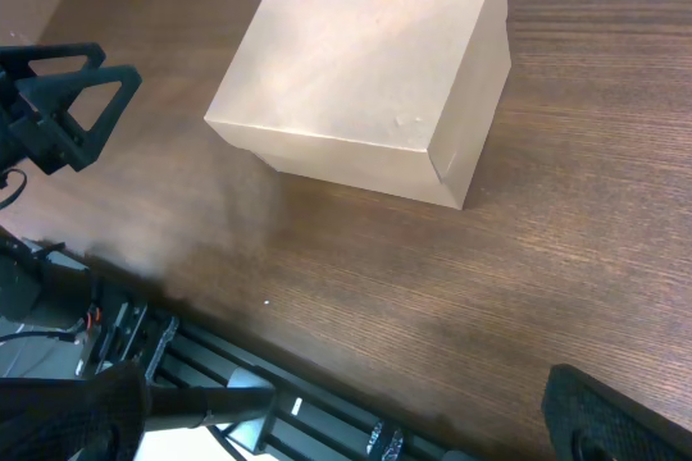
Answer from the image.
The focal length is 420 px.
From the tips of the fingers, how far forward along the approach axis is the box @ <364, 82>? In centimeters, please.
Something like 21.4 cm.

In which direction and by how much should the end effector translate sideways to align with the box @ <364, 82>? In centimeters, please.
Should be 1.0 cm right.

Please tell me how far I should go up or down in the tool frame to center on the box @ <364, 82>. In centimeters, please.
Moving 4.6 cm up aligns it.

